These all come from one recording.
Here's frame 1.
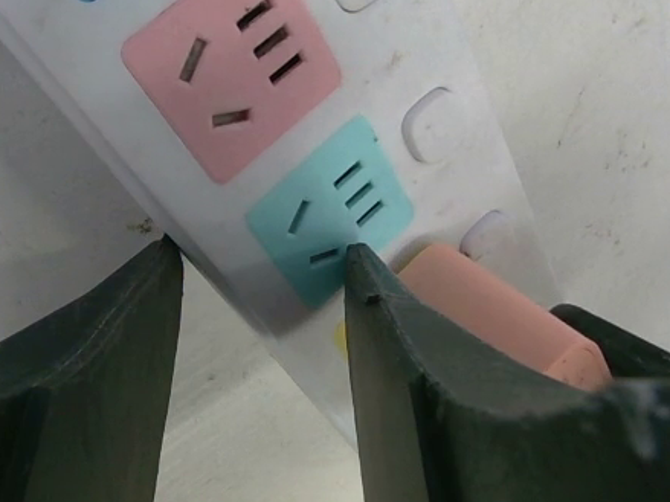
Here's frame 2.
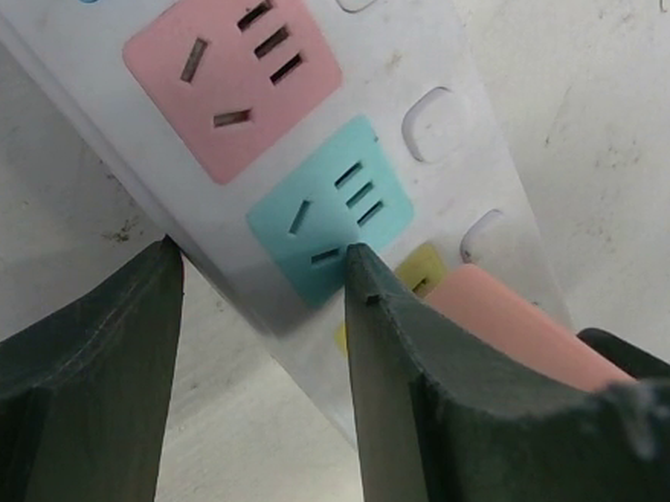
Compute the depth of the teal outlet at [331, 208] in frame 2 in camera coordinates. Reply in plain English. Judging by eye, the teal outlet at [331, 208] in frame 2 is 142 mm from the camera.
